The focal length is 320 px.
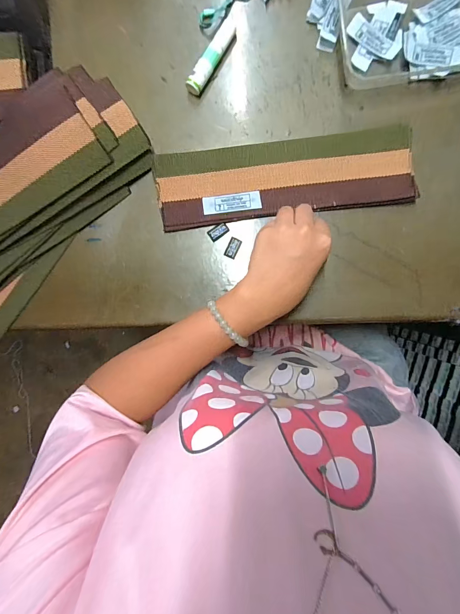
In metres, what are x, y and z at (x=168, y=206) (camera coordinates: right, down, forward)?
(-0.070, -0.115, 0.368)

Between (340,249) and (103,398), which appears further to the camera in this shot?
(340,249)

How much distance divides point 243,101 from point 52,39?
23.7 cm

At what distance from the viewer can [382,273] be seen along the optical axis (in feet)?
1.205

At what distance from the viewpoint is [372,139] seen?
1.177 ft

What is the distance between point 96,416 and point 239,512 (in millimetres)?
159

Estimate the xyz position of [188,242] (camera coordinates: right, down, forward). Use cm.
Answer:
(-4.9, -7.6, 37.6)

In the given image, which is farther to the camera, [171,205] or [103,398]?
[171,205]

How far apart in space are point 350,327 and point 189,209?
0.296 meters

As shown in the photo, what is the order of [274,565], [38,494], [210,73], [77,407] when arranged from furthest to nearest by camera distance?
[210,73] → [77,407] → [38,494] → [274,565]

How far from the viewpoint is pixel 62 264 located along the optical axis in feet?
1.276

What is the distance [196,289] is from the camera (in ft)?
1.248

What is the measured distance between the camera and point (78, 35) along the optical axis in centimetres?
37.7

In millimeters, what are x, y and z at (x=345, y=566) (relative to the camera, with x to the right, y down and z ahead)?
(63, 140, 174)

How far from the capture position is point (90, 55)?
37.2 centimetres

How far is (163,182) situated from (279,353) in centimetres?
26.8

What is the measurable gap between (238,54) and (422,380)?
73.8 centimetres

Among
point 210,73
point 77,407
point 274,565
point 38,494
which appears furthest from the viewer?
point 210,73

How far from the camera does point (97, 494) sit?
23.9 cm

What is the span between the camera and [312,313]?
368 millimetres

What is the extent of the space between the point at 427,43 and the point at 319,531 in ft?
1.537

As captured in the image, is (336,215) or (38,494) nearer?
(38,494)

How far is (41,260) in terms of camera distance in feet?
1.271
